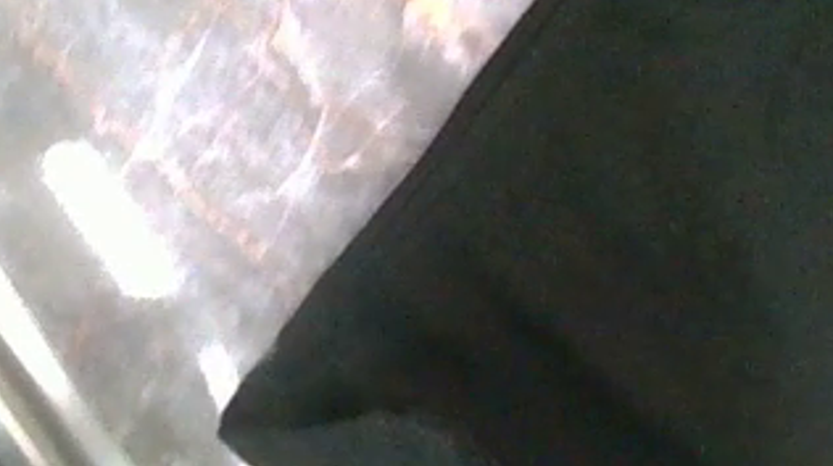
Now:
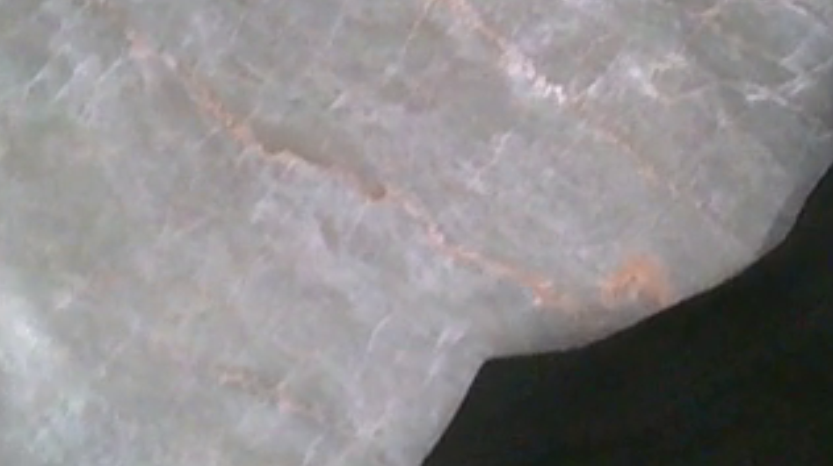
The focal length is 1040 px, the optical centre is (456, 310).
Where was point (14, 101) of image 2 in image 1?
out of view
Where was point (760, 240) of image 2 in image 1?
out of view
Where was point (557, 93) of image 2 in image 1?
out of view
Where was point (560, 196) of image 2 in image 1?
out of view
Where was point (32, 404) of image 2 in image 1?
out of view
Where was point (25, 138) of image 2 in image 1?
out of view
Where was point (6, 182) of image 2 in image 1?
out of view
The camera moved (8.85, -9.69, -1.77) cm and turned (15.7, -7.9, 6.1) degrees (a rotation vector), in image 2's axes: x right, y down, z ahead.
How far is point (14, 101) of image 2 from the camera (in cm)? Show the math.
In image 1: out of view, so can't triangulate
Depth ≈ 28.0 cm
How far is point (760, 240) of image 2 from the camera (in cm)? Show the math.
In image 1: out of view, so can't triangulate
Depth ≈ 25.5 cm
